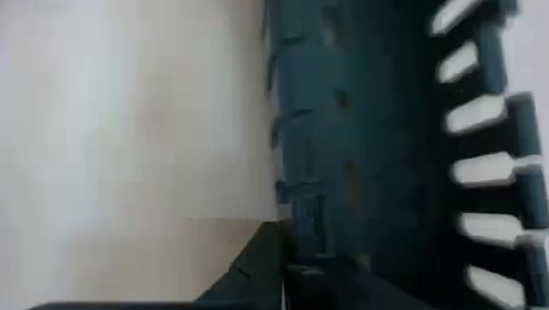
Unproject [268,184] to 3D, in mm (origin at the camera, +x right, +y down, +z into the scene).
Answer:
(-2, 10, 123)

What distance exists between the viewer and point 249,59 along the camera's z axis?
12.6 cm

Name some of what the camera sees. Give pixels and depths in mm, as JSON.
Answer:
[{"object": "strip", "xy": [381, 134], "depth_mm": 120}]

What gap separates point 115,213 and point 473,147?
11.1 centimetres

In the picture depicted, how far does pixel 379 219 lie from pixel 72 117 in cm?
10.4

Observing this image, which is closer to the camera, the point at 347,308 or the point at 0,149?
the point at 347,308

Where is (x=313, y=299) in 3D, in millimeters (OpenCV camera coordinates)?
(8, 30, 75)

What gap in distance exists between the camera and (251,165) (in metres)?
0.123

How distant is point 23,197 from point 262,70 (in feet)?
0.291

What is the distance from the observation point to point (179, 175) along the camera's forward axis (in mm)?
119

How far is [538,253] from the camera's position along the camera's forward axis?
0.312ft

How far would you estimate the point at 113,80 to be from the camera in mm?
118

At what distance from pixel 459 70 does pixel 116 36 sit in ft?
0.361

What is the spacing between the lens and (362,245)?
0.373ft

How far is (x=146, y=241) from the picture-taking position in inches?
4.51

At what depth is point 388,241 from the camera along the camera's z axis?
0.115 metres

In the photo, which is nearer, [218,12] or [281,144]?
[281,144]

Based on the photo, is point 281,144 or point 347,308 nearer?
point 347,308
